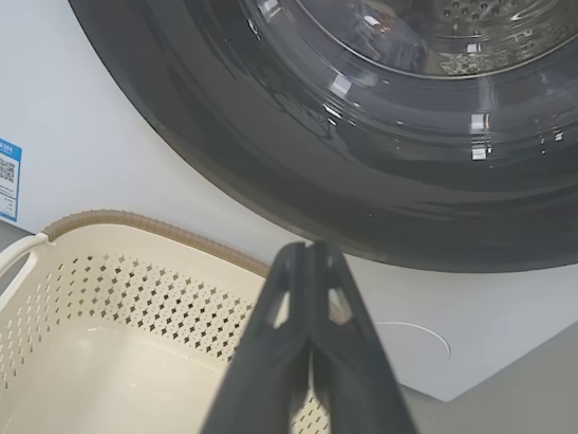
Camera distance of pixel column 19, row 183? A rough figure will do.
about 462 mm

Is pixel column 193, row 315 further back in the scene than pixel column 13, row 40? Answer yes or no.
yes

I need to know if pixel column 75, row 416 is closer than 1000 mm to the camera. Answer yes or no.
yes

